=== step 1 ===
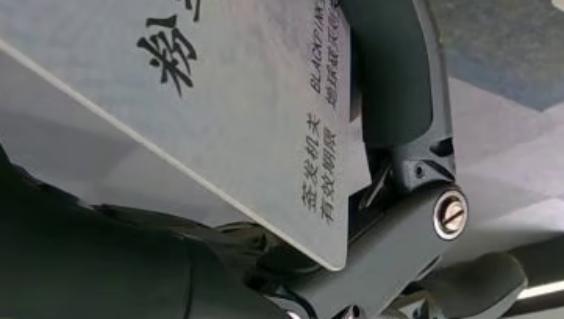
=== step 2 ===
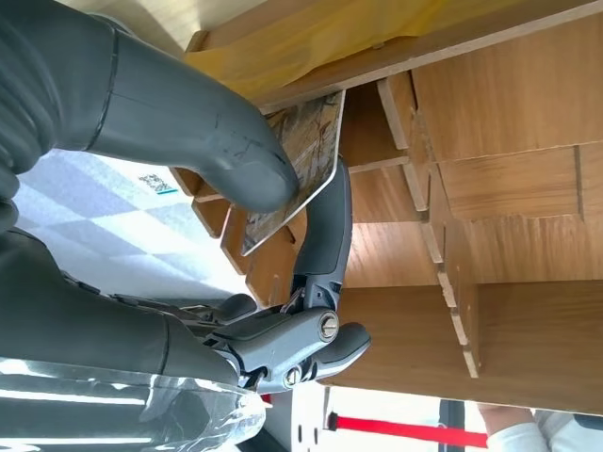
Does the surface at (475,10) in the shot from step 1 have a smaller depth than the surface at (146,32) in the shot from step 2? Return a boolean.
false
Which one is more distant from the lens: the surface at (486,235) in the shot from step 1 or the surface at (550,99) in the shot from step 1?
surface at (486,235) in the shot from step 1
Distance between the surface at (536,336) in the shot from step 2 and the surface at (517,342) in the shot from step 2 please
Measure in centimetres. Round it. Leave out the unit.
1
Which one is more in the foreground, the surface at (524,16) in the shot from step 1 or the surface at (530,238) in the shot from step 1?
surface at (524,16) in the shot from step 1
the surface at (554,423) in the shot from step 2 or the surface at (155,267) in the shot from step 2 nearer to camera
surface at (554,423) in the shot from step 2
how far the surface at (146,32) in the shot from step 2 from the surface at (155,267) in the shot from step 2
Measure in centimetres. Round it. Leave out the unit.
284
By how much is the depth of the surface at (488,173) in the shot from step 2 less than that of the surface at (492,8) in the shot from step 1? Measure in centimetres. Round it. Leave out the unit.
130
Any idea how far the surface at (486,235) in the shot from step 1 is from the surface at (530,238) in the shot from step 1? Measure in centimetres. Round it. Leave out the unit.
20
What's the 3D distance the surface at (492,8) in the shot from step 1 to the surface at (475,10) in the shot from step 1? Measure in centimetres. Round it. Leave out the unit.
4
